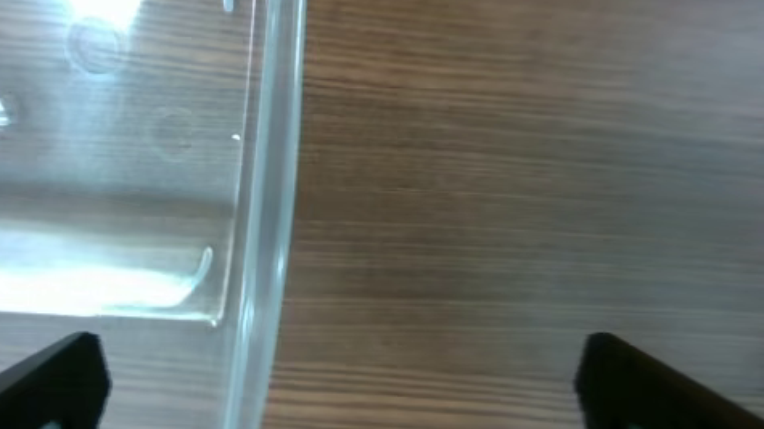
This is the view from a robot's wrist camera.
tool tip to the container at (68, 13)	15.2 cm
